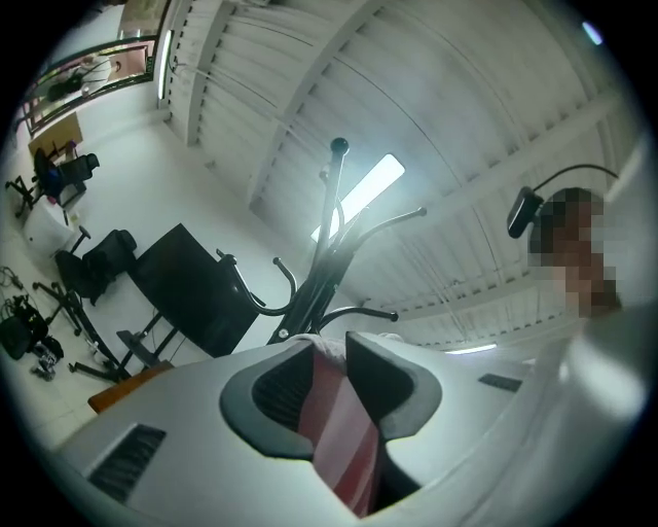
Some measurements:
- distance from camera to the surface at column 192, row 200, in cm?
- around 166.5 cm
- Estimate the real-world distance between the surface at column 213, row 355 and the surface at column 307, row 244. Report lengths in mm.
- around 1913 mm
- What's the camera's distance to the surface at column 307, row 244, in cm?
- around 246.3 cm
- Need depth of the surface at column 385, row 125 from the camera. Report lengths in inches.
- around 40.5 in
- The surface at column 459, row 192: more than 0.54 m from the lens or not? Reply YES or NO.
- YES
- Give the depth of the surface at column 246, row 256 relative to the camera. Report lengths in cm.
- around 189.6 cm
